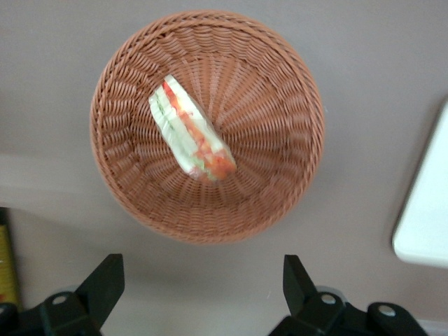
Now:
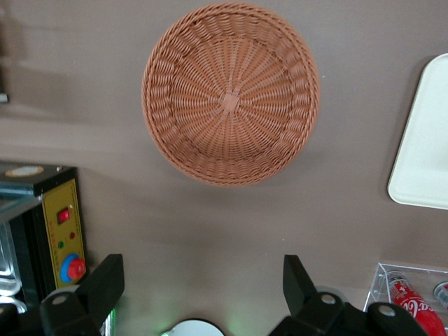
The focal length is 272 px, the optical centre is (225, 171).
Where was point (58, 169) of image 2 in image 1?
out of view
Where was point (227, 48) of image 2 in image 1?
[208, 69]
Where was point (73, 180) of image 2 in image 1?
[1, 226]
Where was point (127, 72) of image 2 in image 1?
[74, 91]
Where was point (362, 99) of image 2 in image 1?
[371, 139]
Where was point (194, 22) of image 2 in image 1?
[164, 34]
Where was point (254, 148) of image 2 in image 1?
[238, 193]
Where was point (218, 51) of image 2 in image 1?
[195, 72]
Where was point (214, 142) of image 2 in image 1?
[188, 186]
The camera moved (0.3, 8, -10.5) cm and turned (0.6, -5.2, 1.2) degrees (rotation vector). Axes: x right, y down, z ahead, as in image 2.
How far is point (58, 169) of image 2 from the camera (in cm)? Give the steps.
Match in image 1: out of view, so can't triangulate
Depth by eye ≈ 53.9 cm
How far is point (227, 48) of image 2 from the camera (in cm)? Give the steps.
Match in image 1: (208, 69)
Lens distortion: small
Corrected for the turn = (208, 69) rotated by (-0.6, 5.2, -1.2) degrees = (231, 73)
Disparity in y = 73 - 48 = 25 px
Pixels from centre = 73 - 171 = -98 px
Depth = (focal length × move down - pixels from centre × move ahead) / disparity = (272 × 8 - (-98) × (-10.5)) / 25 = (2176 - 1029) / 25 = 1147 / 25 = 45.9 cm
